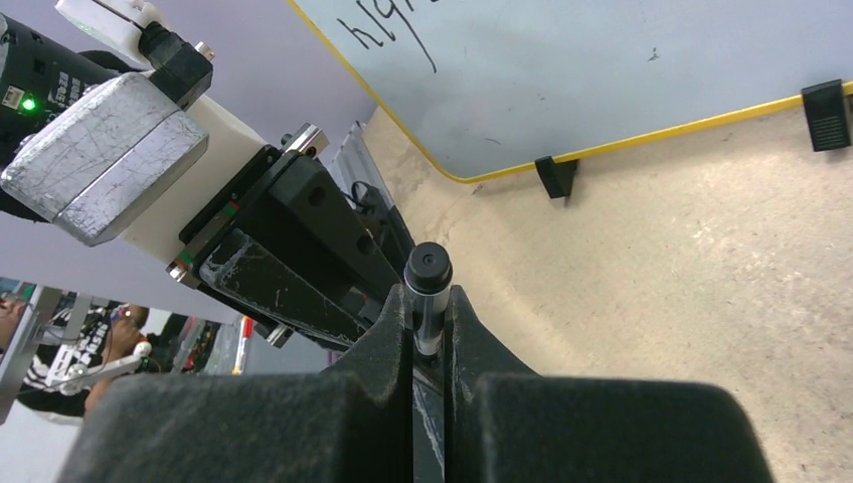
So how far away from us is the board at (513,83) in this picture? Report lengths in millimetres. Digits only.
275
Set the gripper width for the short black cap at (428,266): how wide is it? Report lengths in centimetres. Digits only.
1.0
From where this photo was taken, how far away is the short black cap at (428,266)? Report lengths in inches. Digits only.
3.8
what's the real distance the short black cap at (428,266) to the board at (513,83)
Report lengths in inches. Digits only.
8.5
